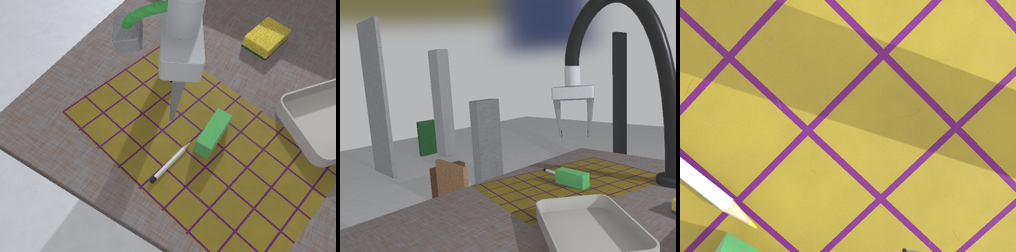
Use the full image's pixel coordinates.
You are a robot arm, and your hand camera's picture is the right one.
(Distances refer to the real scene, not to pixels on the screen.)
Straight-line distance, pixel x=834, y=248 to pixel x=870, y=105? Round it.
My estimate is 0.09 m.
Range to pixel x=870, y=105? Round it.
Close to 0.25 m.
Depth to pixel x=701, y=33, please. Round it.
About 0.23 m from the camera.
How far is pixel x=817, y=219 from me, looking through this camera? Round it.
0.26 m.
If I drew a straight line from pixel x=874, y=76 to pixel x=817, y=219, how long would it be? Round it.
0.09 m or so.
